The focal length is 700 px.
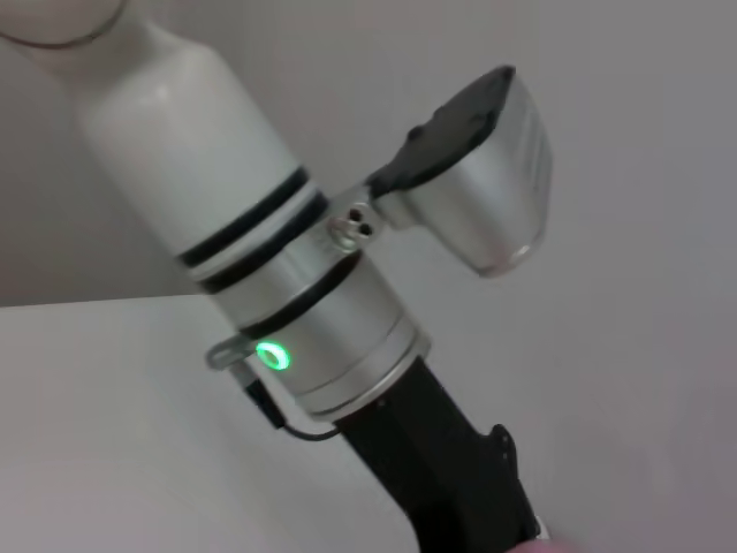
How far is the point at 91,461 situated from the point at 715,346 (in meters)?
0.451

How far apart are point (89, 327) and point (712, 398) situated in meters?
0.526

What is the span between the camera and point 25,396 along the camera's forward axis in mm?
554

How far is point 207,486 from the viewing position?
1.656 ft

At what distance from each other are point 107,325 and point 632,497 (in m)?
0.479

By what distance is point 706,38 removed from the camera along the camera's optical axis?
1.491 ft

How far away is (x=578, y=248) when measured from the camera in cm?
54.7

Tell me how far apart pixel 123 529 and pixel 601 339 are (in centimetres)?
37.2

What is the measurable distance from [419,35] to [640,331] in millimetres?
313

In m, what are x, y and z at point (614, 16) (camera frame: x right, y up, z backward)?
(0.166, 0.183, -0.492)

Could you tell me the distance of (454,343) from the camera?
2.160 feet

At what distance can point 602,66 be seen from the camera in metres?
0.506

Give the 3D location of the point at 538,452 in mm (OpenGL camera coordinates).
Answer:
(137, -148, -594)

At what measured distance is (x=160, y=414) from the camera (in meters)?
0.563

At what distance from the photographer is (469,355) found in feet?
2.116

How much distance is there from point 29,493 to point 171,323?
23.1 centimetres

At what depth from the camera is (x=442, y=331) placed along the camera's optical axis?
668mm

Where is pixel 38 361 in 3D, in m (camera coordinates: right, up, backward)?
(-0.285, -0.070, -0.595)
